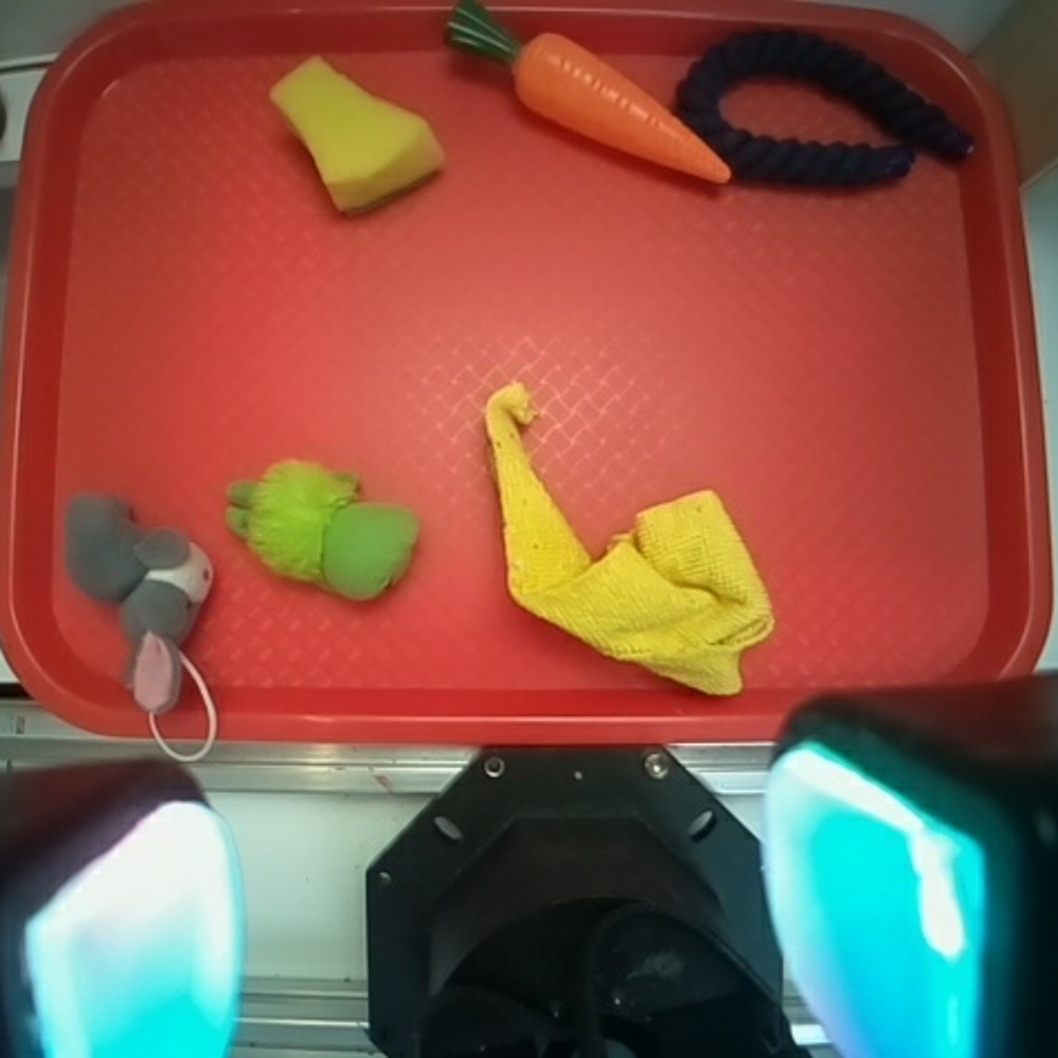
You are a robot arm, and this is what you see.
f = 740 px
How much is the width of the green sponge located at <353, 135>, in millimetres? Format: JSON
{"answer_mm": 39}
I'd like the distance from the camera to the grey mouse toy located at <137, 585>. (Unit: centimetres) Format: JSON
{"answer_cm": 26.2}
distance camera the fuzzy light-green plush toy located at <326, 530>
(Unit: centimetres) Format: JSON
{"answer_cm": 26.8}
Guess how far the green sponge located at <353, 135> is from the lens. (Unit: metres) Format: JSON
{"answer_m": 0.284}
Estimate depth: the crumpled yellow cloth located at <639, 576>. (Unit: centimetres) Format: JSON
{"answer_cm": 25.1}
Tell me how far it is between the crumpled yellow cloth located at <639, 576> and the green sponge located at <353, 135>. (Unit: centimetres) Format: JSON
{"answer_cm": 20.6}
